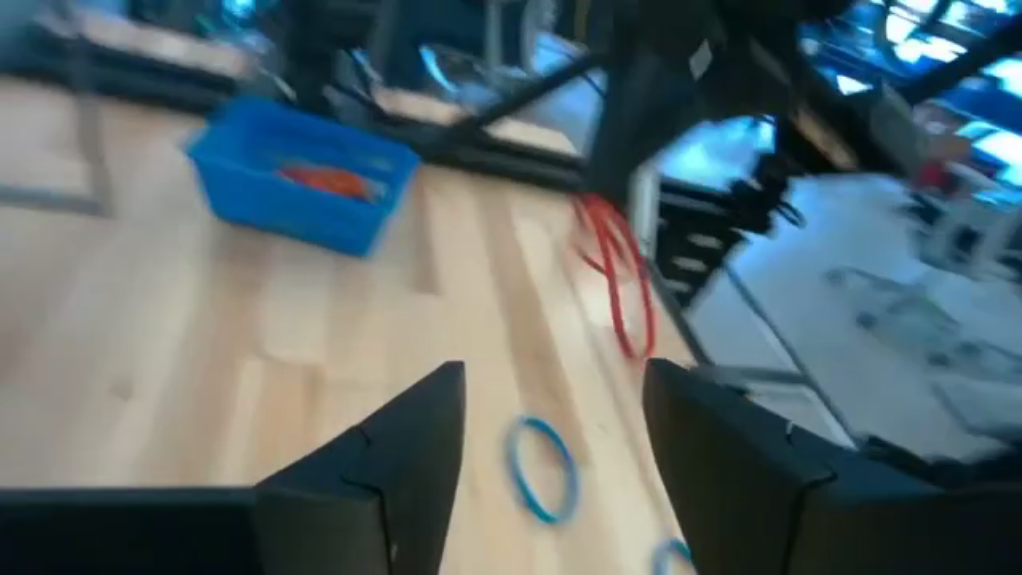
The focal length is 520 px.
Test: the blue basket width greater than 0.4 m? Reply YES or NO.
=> NO
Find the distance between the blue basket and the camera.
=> 0.458 m
